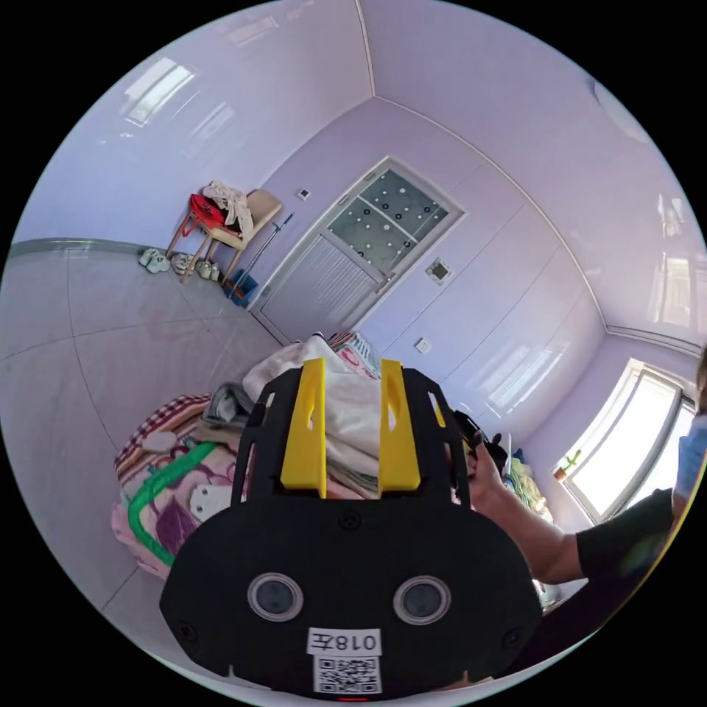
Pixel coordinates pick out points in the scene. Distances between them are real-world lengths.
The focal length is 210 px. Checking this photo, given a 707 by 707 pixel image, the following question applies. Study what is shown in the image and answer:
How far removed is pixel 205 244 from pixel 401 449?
75.89 inches

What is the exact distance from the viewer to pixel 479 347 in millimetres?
1687

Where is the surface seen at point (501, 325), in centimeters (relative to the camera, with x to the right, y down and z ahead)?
(133.8, -31.7, 161.3)

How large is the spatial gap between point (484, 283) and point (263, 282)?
6.742ft

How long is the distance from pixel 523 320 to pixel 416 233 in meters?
1.299

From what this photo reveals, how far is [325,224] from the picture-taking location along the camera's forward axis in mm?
1642

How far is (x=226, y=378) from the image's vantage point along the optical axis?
3.681ft

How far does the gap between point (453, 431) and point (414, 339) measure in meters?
1.760

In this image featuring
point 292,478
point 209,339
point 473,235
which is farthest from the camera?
point 473,235

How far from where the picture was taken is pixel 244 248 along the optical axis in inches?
62.91

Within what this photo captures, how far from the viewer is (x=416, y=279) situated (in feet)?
5.420

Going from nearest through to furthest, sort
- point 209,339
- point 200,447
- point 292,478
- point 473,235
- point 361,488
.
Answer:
point 292,478 → point 200,447 → point 361,488 → point 209,339 → point 473,235

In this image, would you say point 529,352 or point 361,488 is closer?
point 361,488

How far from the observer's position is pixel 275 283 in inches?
71.64

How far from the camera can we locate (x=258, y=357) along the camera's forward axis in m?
1.498

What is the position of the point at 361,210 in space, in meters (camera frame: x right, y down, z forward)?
(0.057, -1.342, 1.579)

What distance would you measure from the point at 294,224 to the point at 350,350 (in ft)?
4.583

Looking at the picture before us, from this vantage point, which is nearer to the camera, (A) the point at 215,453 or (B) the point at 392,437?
(B) the point at 392,437

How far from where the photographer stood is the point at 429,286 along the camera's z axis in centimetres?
164.8

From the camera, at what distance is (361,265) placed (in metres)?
1.700

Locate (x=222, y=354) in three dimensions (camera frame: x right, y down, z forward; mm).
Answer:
(-889, -34, 1218)

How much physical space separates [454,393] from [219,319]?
2136 millimetres

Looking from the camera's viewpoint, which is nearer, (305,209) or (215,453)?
(215,453)
